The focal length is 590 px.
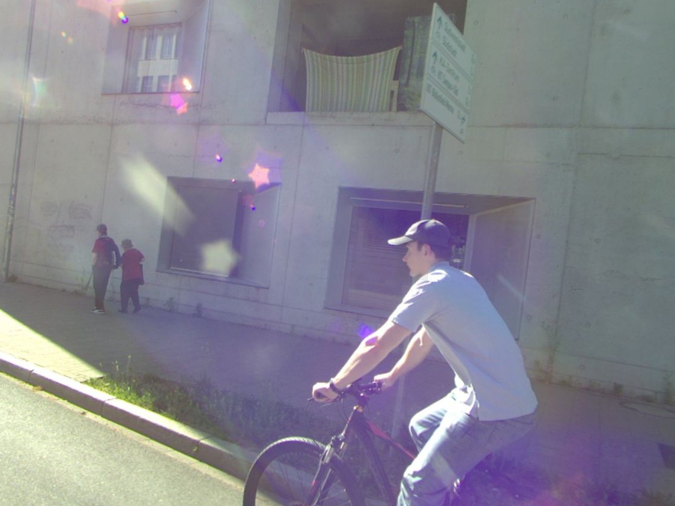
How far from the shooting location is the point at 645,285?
28.8 ft

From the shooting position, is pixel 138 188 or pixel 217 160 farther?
pixel 138 188

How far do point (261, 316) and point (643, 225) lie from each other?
20.9 ft

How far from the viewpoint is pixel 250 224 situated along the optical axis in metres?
11.8

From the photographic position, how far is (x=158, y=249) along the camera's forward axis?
12188 mm

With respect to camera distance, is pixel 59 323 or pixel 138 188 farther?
pixel 138 188

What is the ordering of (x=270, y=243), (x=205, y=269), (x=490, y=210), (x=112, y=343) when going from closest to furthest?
(x=112, y=343) → (x=490, y=210) → (x=270, y=243) → (x=205, y=269)

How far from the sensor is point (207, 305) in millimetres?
11611

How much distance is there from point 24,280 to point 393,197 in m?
9.23

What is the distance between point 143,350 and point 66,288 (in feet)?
21.2

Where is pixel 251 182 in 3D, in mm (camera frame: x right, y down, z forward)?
(-1670, -1304, 11316)

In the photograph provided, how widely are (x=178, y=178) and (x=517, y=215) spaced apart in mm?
6673

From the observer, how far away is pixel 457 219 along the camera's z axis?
12.1m

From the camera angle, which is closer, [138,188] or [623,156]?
[623,156]

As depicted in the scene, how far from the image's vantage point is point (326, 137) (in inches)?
425

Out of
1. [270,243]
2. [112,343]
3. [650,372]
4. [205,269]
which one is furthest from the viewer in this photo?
[205,269]

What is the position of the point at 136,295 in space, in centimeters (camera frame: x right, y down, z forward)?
(-390, 78, 1112)

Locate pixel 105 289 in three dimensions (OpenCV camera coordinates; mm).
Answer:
(-4364, 663, 10769)

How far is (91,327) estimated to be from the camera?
9087 millimetres

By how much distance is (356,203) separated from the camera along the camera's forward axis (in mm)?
10957

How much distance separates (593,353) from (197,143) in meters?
8.03

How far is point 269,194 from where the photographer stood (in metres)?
11.3

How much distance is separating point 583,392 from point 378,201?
4.42m
